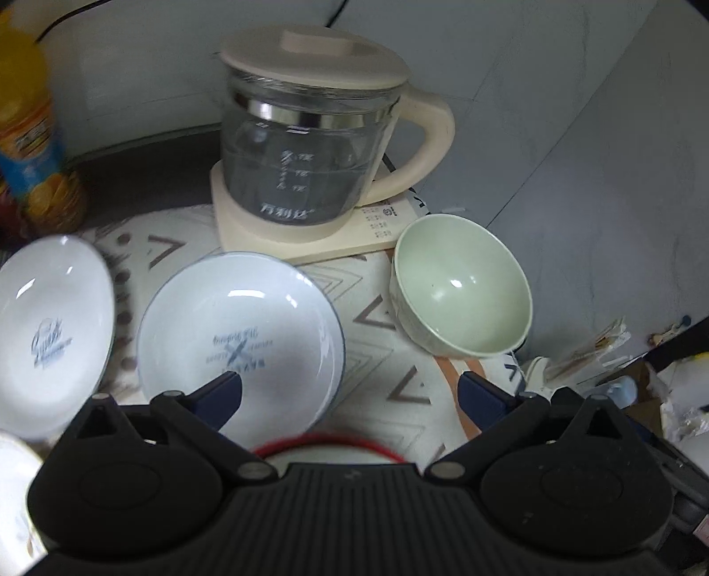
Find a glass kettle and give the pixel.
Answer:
(306, 151)

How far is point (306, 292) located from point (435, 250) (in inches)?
5.54

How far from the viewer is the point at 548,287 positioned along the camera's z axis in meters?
0.819

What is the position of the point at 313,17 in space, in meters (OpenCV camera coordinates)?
(-0.040, -0.302, 0.262)

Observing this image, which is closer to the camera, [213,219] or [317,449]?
[317,449]

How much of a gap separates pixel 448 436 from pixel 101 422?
0.920 ft

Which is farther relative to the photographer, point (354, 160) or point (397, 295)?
point (397, 295)

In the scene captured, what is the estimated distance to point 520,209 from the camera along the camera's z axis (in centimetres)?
83.9

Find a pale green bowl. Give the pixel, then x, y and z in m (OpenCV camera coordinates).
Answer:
[461,286], at (0.120, -0.011, 0.349)

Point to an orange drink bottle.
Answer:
(27, 129)

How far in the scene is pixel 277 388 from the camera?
0.856 feet

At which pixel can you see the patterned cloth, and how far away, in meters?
(390, 399), 0.281 meters

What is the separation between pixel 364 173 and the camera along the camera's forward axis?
0.269 meters

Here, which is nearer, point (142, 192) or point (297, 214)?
point (297, 214)

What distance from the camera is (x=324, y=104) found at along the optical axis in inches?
7.39

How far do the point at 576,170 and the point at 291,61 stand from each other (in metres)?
0.777

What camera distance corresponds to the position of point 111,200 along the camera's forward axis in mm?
293

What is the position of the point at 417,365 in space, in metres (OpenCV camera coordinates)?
(0.063, 0.066, 0.304)

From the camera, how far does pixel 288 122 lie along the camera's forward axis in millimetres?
198

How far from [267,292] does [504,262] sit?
0.778ft

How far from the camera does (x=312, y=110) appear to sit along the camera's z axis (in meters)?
0.190
